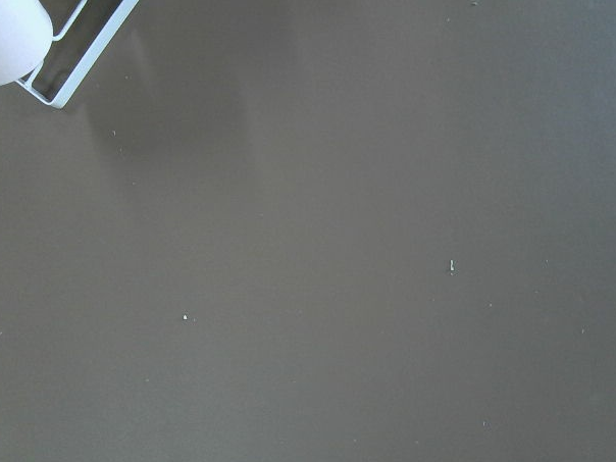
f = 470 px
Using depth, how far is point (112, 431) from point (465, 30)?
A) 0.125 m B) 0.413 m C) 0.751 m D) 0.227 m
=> B) 0.413 m
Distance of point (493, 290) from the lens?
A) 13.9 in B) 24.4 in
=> A) 13.9 in
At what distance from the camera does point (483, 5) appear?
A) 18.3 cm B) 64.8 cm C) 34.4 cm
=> C) 34.4 cm
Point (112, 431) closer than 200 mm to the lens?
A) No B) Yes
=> A) No
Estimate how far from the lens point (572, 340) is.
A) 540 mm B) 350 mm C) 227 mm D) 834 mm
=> B) 350 mm
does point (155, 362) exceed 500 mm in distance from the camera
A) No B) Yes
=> A) No
